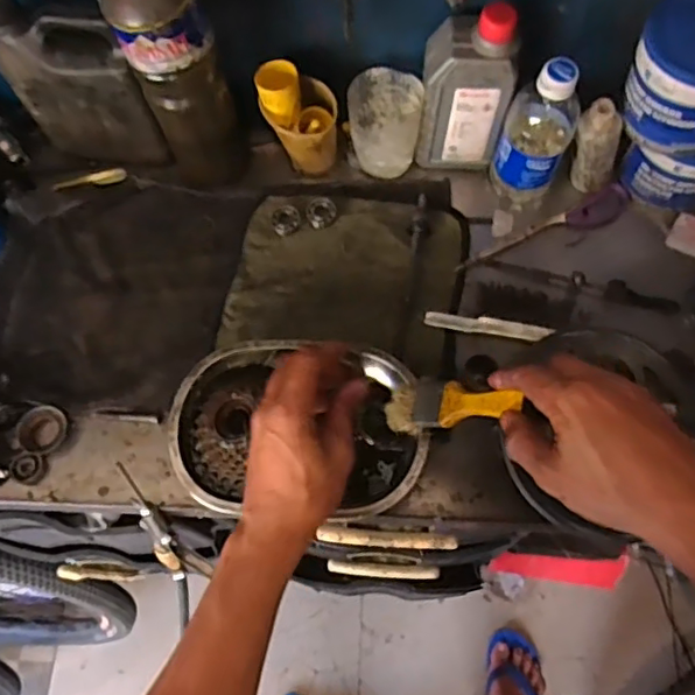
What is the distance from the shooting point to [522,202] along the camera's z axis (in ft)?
2.316

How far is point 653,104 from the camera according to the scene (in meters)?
0.580

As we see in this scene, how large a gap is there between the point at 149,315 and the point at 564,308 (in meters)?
0.404

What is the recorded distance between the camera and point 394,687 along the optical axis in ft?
4.289

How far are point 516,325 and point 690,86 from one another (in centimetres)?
24.1

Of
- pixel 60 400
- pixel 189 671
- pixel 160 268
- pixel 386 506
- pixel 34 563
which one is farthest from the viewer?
pixel 34 563

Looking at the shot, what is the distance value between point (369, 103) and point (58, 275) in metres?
0.361

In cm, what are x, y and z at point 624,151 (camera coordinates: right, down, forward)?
(27.3, -19.4, 66.9)

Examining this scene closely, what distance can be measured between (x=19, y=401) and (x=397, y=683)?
0.993m

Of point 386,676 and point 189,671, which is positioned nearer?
point 189,671

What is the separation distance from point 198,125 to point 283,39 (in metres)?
0.123

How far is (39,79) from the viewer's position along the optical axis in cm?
61.5

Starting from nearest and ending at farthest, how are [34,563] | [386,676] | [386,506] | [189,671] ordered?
[189,671]
[386,506]
[34,563]
[386,676]

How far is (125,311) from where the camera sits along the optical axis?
0.675m

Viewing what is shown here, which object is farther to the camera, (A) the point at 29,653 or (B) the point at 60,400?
(A) the point at 29,653

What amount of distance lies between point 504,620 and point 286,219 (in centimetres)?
100.4

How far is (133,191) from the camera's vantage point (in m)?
0.717

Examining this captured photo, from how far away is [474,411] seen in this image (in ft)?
1.627

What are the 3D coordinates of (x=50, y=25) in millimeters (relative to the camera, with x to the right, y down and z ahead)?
(-250, -272, 571)

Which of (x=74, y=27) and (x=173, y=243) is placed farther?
(x=173, y=243)

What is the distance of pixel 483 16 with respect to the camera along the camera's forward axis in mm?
571

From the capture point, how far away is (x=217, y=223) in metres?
0.697

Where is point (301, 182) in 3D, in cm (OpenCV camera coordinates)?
(-5.0, -17.8, 73.1)
